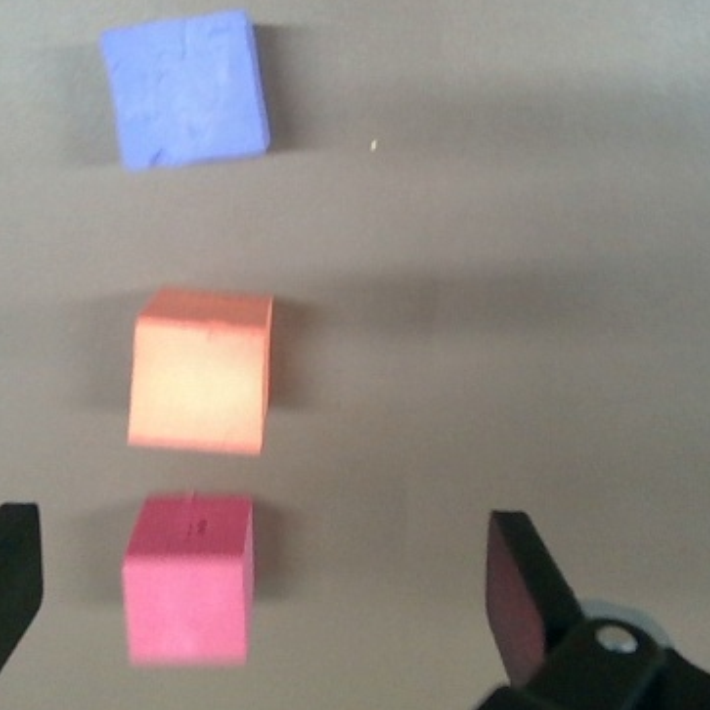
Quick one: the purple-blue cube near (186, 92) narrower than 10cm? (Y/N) Y.
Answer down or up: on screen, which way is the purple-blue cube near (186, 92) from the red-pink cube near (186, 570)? Up.
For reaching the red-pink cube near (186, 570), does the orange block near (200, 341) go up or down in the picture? Down.
